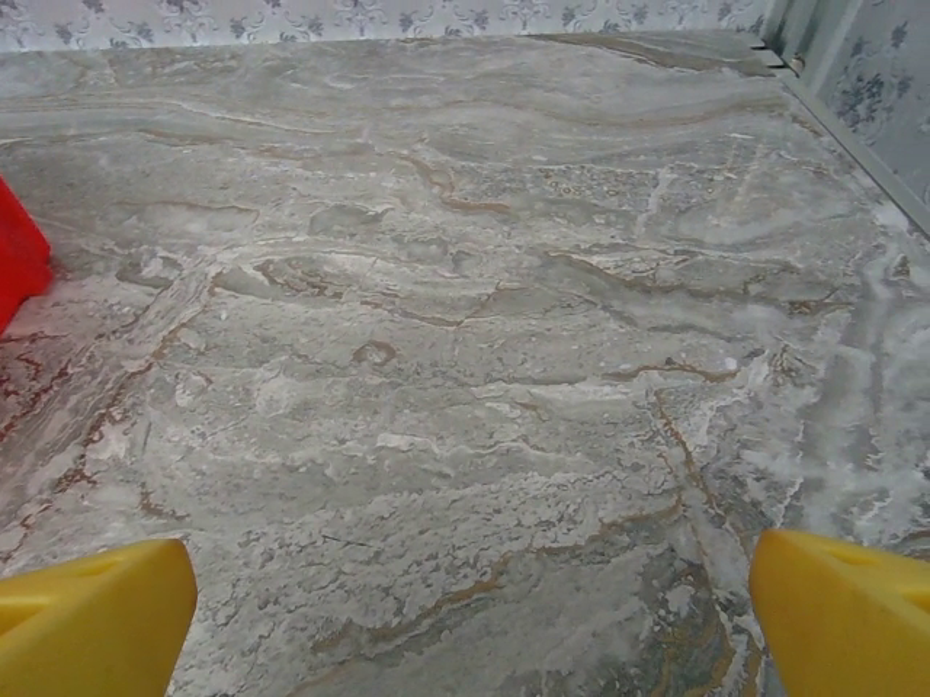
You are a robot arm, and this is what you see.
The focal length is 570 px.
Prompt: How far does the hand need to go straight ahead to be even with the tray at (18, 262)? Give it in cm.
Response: 12.8 cm in the pointing direction.

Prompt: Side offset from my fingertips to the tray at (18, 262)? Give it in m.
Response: About 0.162 m to the left.

